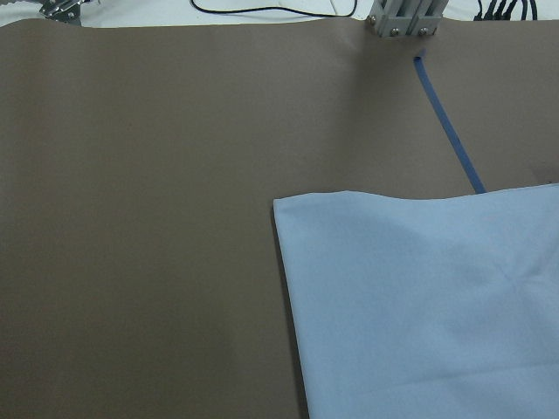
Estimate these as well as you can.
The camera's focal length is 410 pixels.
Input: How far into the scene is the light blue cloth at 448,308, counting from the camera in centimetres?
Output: 28.5
